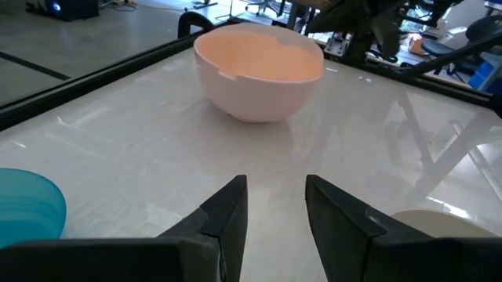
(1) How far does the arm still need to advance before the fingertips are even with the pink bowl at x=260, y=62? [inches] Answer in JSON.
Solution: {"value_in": 13.6}
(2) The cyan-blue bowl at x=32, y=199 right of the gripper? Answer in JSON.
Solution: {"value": false}
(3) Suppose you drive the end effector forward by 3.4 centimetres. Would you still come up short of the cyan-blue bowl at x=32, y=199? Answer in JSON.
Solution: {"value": true}
